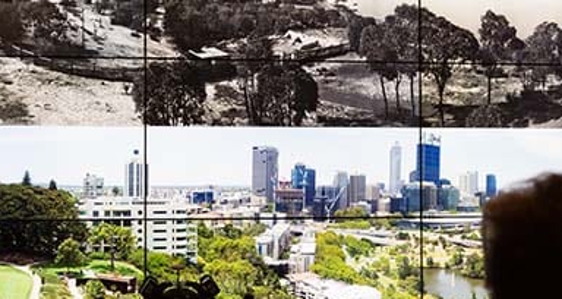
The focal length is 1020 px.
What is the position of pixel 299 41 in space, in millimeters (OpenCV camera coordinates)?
(73, -426, 4070)

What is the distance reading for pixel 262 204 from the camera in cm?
403

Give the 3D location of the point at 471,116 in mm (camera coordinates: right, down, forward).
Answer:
(773, -134, 4096)

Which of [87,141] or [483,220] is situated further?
[87,141]

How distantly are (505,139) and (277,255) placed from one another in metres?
1.04

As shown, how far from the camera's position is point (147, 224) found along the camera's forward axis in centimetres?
397

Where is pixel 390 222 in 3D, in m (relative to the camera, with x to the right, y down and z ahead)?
(0.44, 0.29, 4.07)

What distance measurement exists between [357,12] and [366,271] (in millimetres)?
1034

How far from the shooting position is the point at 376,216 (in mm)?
4072

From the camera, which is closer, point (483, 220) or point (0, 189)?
point (483, 220)

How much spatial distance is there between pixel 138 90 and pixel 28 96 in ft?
1.31

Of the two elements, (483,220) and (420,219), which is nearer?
(483,220)

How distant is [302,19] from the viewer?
4.08 metres

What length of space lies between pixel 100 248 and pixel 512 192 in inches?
109

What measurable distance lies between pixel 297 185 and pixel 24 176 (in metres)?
1.03

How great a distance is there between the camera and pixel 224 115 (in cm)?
401

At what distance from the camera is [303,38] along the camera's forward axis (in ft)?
13.4

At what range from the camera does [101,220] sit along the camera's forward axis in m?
3.95

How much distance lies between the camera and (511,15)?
4.13m

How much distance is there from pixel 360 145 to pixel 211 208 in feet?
2.10

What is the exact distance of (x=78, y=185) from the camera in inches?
155
